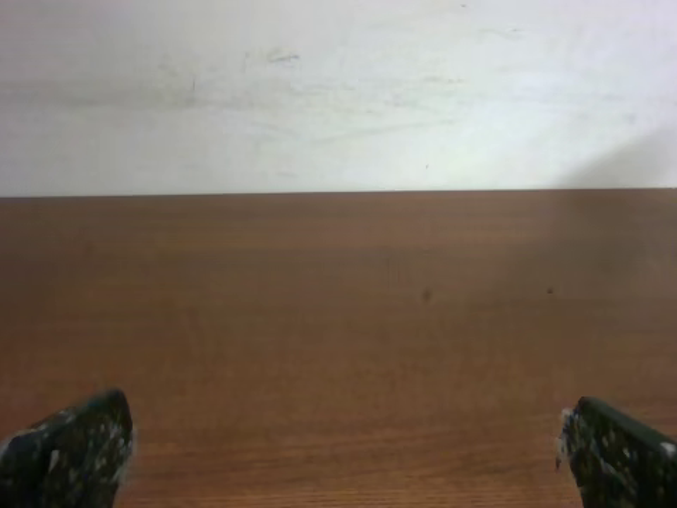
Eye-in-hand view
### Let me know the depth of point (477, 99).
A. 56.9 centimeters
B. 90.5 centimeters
A.

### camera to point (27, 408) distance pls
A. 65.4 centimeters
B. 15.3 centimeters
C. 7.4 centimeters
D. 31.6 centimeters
D.

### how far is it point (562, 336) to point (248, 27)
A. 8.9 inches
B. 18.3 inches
B.

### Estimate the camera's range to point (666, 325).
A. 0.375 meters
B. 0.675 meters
A.

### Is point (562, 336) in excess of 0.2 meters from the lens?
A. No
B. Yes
B.

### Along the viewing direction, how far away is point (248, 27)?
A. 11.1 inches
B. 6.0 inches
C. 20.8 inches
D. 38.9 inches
C.

